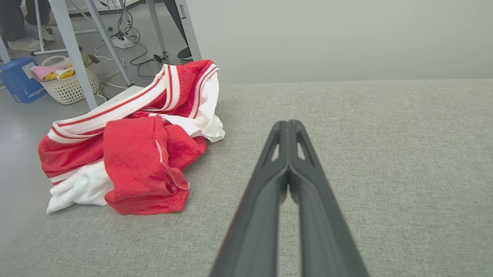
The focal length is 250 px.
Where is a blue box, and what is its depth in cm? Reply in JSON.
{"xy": [25, 88], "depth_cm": 109.6}
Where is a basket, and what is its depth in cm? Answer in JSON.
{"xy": [64, 90], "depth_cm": 104.3}
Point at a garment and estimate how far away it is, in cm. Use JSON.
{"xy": [178, 98], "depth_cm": 32.6}
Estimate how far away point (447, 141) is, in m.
0.284
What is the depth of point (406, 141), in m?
0.289
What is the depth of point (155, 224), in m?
0.237
